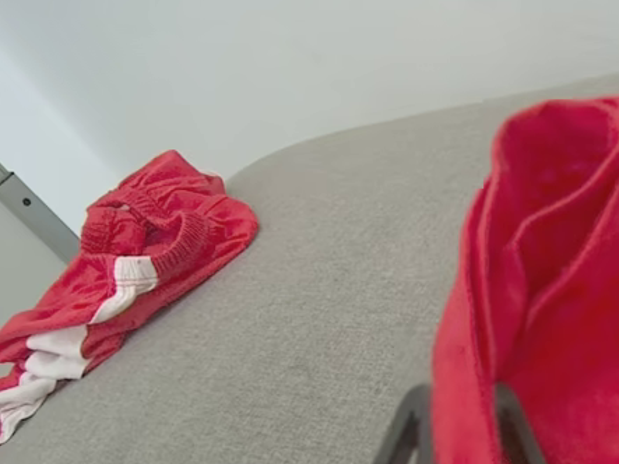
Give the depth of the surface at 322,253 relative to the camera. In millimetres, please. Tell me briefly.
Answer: The surface at 322,253 sits about 382mm away.
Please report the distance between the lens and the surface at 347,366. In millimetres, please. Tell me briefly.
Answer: I'd estimate 280mm.
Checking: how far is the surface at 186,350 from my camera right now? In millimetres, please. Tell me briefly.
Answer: About 396mm from the camera.
